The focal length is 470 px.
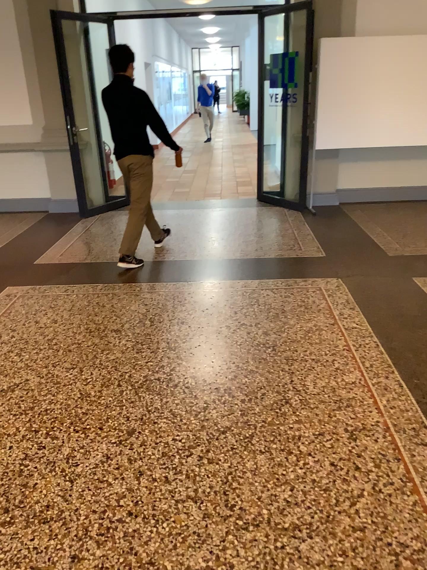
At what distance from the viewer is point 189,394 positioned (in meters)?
2.47

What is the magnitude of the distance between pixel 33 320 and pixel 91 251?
4.92 ft

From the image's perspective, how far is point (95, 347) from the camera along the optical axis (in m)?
2.94

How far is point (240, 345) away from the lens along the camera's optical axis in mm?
2912

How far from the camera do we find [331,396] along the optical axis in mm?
2396

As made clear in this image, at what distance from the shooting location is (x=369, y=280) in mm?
3795

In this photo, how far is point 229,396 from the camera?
2439 millimetres

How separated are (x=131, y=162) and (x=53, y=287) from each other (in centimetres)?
124

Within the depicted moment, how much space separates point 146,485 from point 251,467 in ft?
1.42

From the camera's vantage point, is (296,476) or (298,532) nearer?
(298,532)

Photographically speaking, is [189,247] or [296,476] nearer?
[296,476]

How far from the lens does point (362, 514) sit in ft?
5.70

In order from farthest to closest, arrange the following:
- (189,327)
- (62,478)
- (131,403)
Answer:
(189,327)
(131,403)
(62,478)

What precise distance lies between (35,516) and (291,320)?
1945 mm

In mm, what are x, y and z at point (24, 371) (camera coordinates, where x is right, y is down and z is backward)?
(-1082, 535, -2715)

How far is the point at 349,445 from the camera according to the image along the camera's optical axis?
6.79ft

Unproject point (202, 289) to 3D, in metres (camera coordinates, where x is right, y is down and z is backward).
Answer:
(-0.08, 0.08, -3.73)

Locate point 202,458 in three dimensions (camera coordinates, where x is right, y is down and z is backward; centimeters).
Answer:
(-4, 77, -203)

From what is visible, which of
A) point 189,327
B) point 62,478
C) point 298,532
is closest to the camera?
point 298,532

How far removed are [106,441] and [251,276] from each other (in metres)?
2.12

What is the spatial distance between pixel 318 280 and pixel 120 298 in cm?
158

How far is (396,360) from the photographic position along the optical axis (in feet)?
8.76

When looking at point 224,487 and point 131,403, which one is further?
point 131,403
